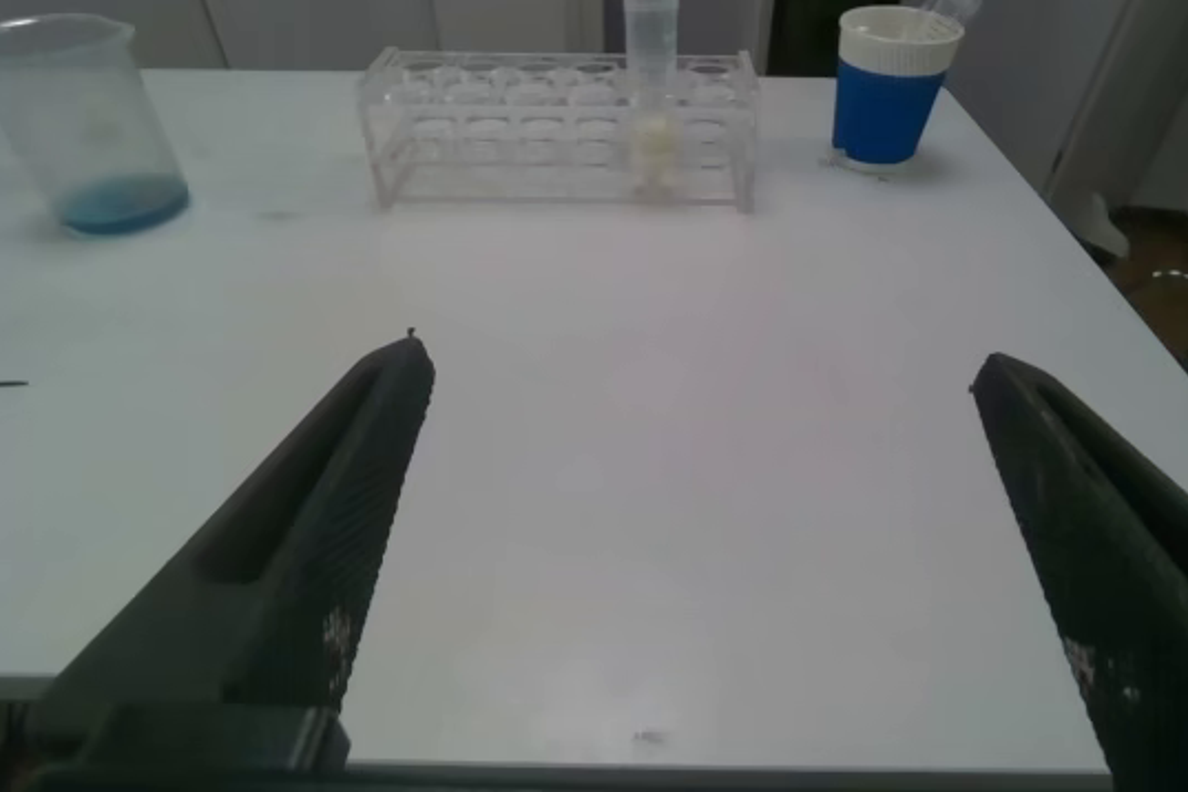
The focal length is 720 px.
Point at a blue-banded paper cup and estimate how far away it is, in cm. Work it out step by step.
Position in the image: (901, 40)
Endpoints: (836, 86), (935, 92)
Apparent size = sqrt((935 - 836)^2 + (92 - 86)^2) = 99 px
True size: about 6.3 cm
Distance from the camera = focal length * true size / apparent size = 720 * 6.3 / 99 = 45.8 cm
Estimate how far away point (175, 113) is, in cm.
56.2
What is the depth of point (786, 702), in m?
0.225
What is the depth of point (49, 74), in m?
0.366
